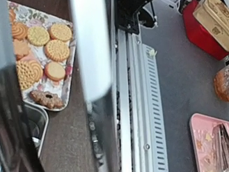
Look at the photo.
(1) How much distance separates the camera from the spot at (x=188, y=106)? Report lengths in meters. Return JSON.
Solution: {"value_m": 0.573}
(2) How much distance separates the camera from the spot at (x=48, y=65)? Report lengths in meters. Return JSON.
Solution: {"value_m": 0.406}
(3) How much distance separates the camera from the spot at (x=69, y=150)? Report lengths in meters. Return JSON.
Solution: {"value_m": 0.363}
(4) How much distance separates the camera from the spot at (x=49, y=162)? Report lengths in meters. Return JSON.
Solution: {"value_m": 0.335}
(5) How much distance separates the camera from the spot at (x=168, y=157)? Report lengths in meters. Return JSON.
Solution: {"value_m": 0.459}
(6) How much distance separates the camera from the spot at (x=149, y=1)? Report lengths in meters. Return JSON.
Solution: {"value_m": 0.585}
